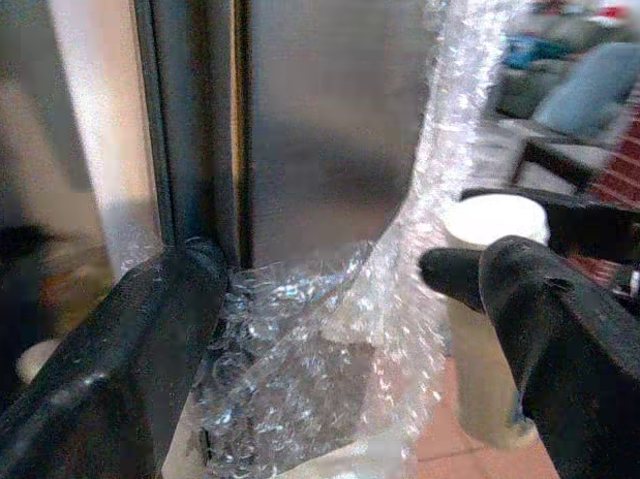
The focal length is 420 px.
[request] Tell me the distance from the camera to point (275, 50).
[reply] Judging by eye, point (275, 50) is 8.5 centimeters from the camera.
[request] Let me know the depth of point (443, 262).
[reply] The distance from the camera to point (443, 262) is 16.6 centimeters.
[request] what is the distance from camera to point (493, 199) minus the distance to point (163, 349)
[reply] From the viewpoint, point (493, 199) is farther than point (163, 349) by approximately 11.4 centimeters.
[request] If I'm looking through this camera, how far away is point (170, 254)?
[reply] The picture puts point (170, 254) at a depth of 8.4 centimeters.
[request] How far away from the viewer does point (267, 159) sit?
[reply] The camera is separated from point (267, 159) by 9.3 centimeters.
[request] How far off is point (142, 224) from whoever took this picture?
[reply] The camera depth at point (142, 224) is 9.5 centimeters.
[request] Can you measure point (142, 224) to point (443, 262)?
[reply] The distance separating point (142, 224) and point (443, 262) is roughly 11.4 centimeters.
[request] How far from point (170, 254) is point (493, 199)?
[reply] The segment joining point (493, 199) and point (170, 254) has a length of 14.6 centimeters.
